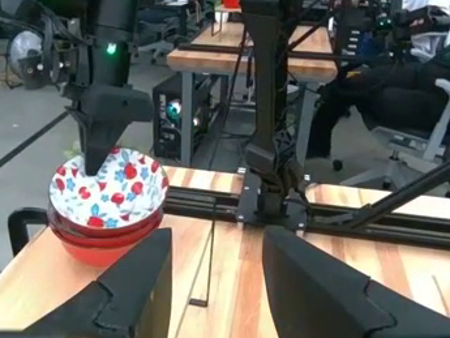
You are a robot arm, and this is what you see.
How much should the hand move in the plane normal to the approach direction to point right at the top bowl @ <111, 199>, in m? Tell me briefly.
You'd move 0.091 metres to the left and 0.131 metres down.
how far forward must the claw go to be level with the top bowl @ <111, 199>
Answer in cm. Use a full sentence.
Along the gripper's pointing direction, the top bowl @ <111, 199> lies ahead of the fingertips by 33.8 centimetres.
